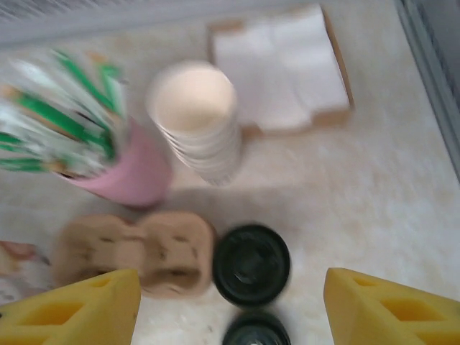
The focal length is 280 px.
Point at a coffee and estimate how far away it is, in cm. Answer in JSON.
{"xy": [251, 265], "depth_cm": 29.6}
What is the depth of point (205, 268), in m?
0.341
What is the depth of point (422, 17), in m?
0.542
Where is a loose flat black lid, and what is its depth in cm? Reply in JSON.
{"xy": [256, 333], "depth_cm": 34.0}
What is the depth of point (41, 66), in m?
0.274
